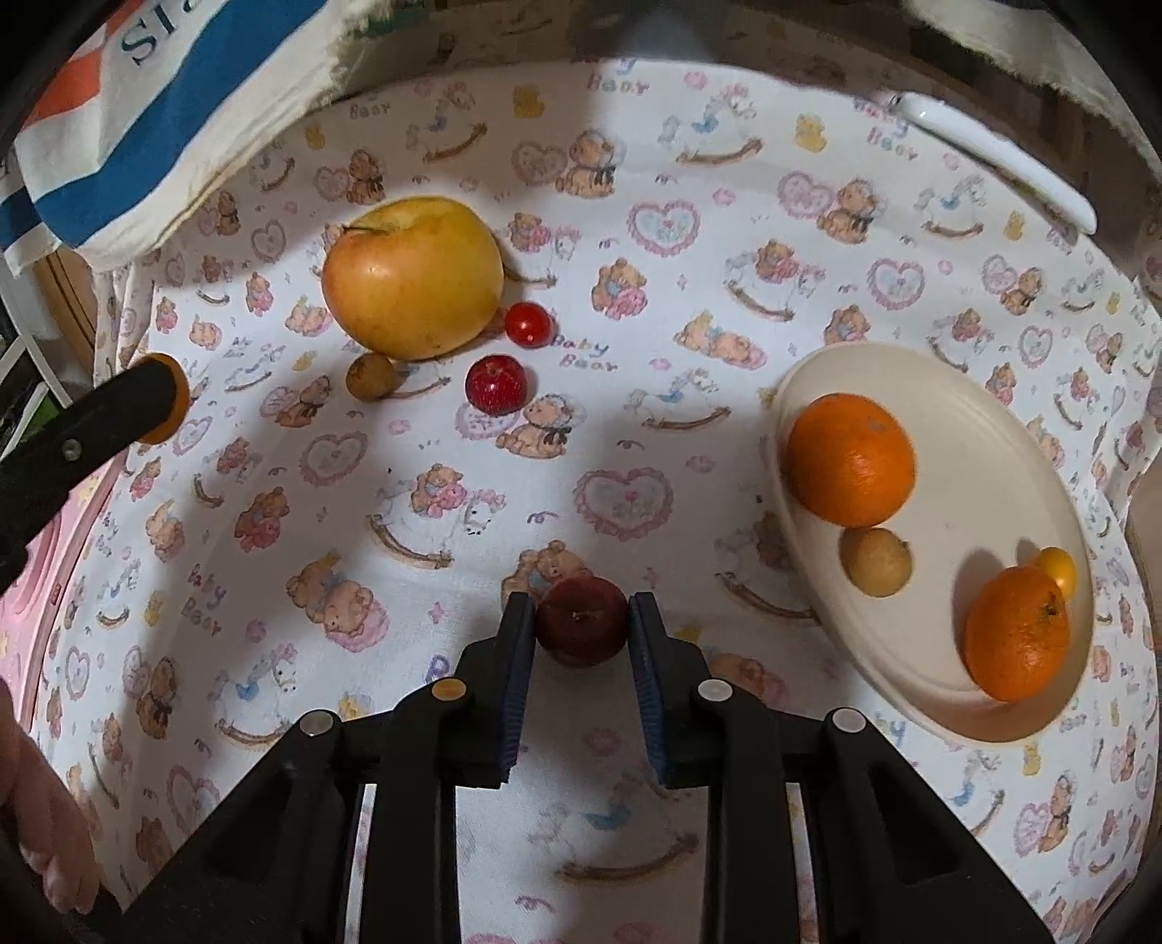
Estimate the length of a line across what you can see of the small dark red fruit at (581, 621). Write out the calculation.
Physical span: about 2.6 cm
Endpoints: (581, 575), (581, 667)
Span in the image = 667 - 575 = 92 px
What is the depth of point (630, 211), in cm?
19.4
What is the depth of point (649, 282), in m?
0.22
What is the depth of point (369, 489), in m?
0.17
